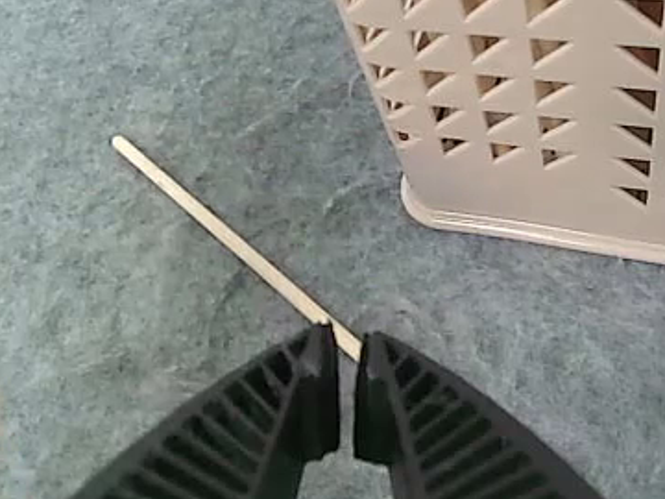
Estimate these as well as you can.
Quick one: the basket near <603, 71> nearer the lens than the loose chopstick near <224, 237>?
yep
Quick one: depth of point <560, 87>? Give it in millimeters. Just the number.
214
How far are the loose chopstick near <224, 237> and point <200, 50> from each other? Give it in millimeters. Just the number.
106
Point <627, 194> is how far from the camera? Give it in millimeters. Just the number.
245
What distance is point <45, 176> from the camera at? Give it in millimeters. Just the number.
364
